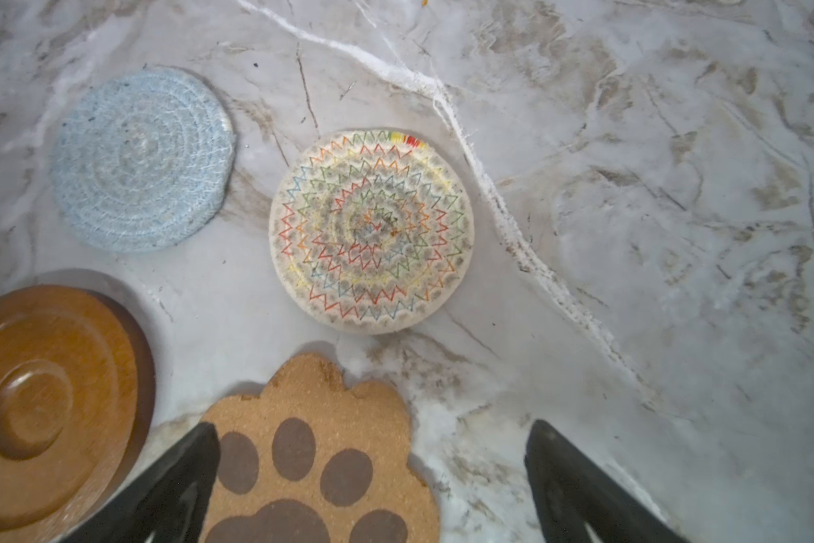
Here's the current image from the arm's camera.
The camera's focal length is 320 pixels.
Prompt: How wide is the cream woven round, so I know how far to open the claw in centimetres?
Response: Probably around 10.6 centimetres.

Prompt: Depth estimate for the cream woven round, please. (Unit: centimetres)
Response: Roughly 16.9 centimetres.

